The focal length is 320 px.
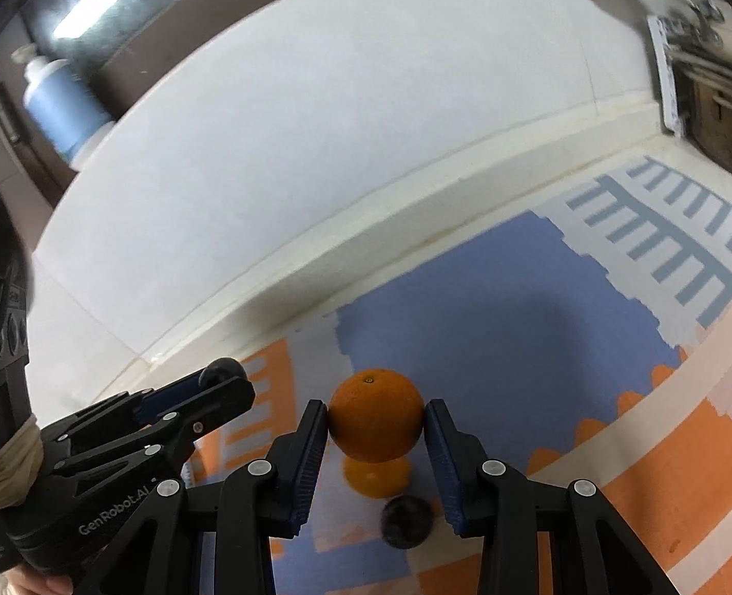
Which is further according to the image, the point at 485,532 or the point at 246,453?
the point at 246,453

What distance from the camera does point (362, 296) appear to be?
26.2 centimetres

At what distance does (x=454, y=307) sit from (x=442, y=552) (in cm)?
15.4

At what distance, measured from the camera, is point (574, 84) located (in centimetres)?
21.0

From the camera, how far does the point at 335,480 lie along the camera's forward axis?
0.164m

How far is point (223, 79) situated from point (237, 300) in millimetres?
195

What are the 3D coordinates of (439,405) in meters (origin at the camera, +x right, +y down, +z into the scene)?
(0.027, 0.039, 0.108)

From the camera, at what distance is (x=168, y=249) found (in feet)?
0.793

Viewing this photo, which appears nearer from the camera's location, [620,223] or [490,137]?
[620,223]

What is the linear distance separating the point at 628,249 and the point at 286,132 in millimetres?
266

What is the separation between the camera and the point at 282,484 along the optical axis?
0.071 metres

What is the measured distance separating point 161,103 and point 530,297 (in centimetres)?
30.0

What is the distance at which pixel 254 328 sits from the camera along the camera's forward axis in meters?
0.293

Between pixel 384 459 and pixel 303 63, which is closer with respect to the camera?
pixel 384 459

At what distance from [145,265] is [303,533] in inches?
10.17

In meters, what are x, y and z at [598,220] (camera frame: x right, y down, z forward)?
(0.183, -0.065, 0.197)

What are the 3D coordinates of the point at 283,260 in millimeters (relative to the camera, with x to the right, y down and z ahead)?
(-73, -33, 272)

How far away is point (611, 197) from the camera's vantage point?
0.205 meters

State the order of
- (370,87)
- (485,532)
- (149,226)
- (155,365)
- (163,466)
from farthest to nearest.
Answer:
1. (155,365)
2. (149,226)
3. (370,87)
4. (163,466)
5. (485,532)

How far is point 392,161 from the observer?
0.800ft

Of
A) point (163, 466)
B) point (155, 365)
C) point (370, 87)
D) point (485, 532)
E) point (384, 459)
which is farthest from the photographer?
point (155, 365)

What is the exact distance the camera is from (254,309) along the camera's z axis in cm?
28.2

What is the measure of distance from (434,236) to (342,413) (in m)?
0.197
